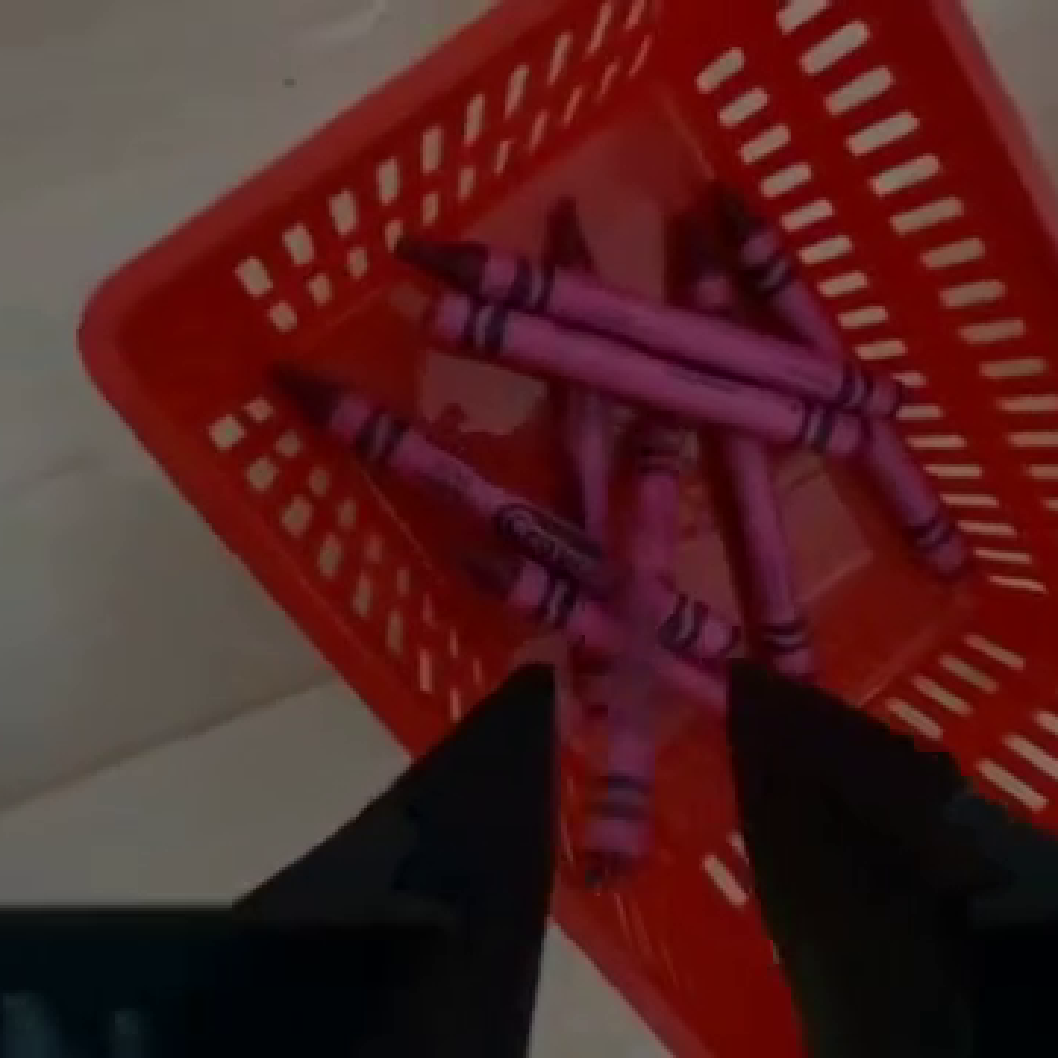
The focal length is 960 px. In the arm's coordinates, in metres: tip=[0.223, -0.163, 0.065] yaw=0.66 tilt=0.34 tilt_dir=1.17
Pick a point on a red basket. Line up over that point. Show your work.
Red basket: pixel (1033, 636)
Going straight down, the gripper lands at: (530, 589)
Error right in the picture ≈ 0.100 m
Error up in the picture ≈ -0.015 m
Picture right, in the arm's axes = (cos(yaw), sin(yaw)) = (cos(0.66), sin(0.66)) = (0.790, 0.613)
Picture up, in the arm's axes = (-sin(yaw), cos(yaw)) = (-0.613, 0.790)
Move = error right · picture right + error up · picture up = 0.100 · (0.790, 0.613) + (-0.015) · (-0.613, 0.790) = (0.088, 0.049) m
New position = tip + move = (0.223, -0.163) + (0.088, 0.049) = (0.311, -0.114) m
Length of the move = √(0.088² + 0.049²) = 0.101 m
Already lined up (within 0.02 m)? 0.101 ≥ 0.02, so no
